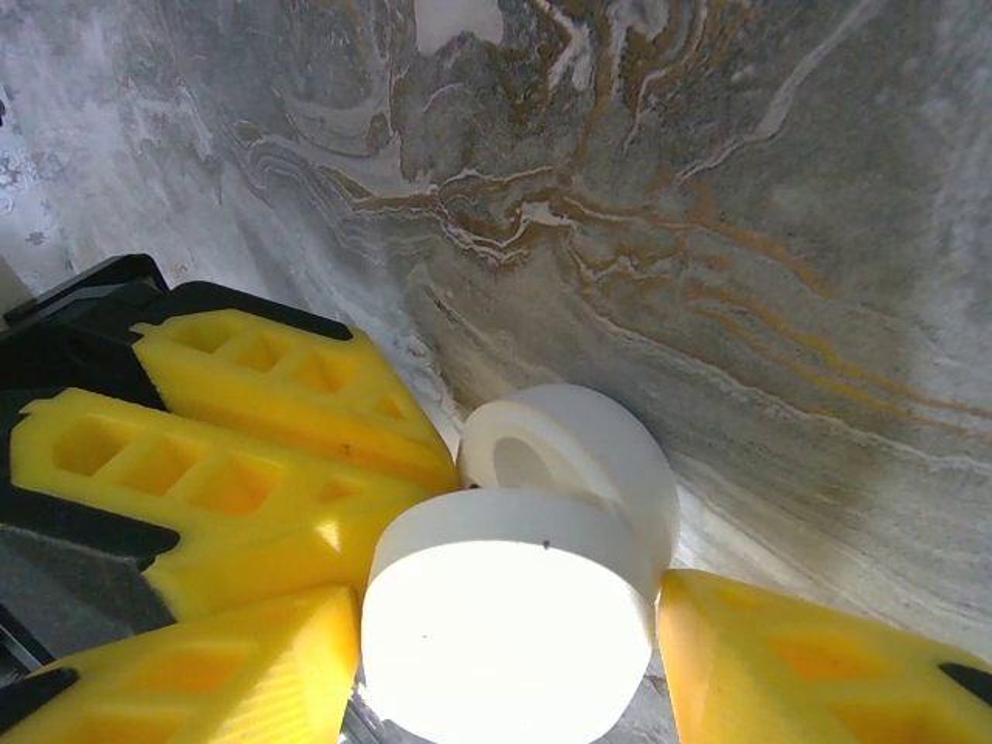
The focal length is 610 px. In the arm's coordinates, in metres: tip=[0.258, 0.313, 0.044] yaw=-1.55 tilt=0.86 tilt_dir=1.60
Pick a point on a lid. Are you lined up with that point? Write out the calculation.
Lid: at (512, 619)
Going straight down, the gripper lands at: (504, 601)
Error right in the picture ≈ 0.010 m
Error up in the picture ≈ 0.010 m, ignoring height (the point only appears below the landing spot because of the viewpoint)
Picture right, in the arm's axes = (cos(yaw), sin(yaw)) = (cos(-1.55), sin(-1.55)) = (0.021, -1.000)
Picture up, in the arm's axes = (-sin(yaw), cos(yaw)) = (1.000, 0.021)
Move = error right × picture right + error up × picture up = 0.010 × (0.021, -1.000) + 0.010 × (1.000, 0.021) = (0.010, -0.010) m
Goal = tip + move = (0.258, 0.313) + (0.010, -0.010) = (0.268, 0.303) m
Distance to move = √(0.010² + (-0.010)²) = 0.014 m
Lined up (within 0.02 m)? 0.014 < 0.02, so yes
